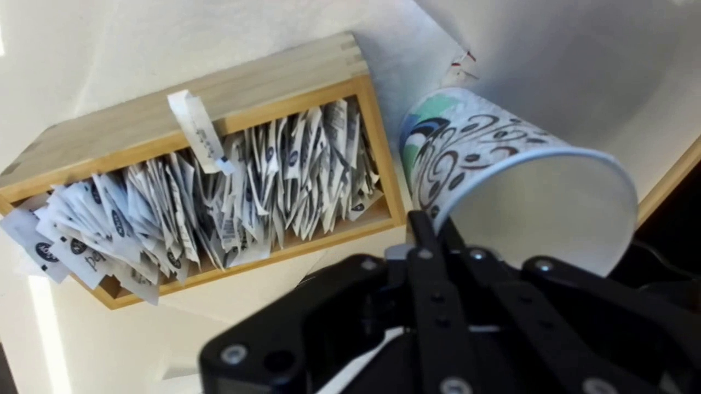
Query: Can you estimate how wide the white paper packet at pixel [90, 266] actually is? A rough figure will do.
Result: 13mm
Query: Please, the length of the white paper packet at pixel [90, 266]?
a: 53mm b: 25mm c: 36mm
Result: b
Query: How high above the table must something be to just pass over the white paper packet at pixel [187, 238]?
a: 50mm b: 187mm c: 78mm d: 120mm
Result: c
